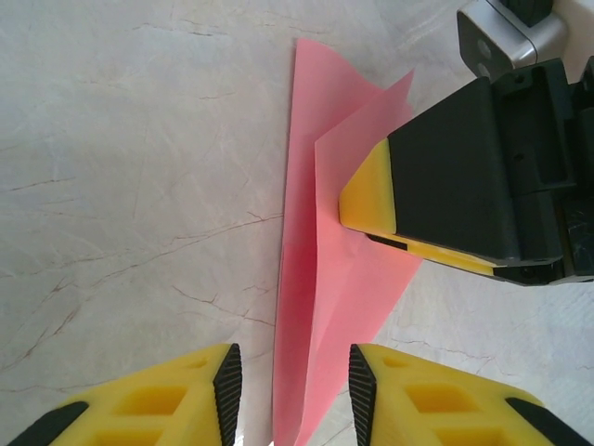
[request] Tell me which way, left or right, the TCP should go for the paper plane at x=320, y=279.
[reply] right
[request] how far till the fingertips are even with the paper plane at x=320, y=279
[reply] approximately 70 mm
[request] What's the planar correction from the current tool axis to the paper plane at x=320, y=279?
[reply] 12 mm to the right and 22 mm down
